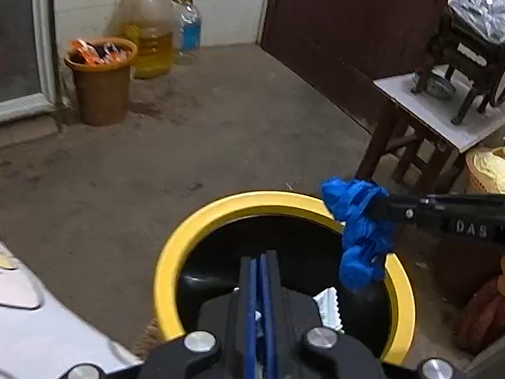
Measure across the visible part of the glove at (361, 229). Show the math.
Physical size ~ 8.2 cm
Opposite edges: (351, 179), (373, 283)
Size in the image = sqrt((373 - 351)**2 + (283 - 179)**2) = 106 px
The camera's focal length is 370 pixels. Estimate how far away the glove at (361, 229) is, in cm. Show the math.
Depth = focal length * physical size / size in the image = 370 * 8.2 / 106 = 28.6 cm
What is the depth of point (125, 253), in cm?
91.1
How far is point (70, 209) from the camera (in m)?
0.98
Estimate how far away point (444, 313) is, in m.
0.93
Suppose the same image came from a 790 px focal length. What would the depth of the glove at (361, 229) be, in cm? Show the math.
Depth = focal length * physical size / size in the image = 790 * 8.2 / 106 = 61.1 cm
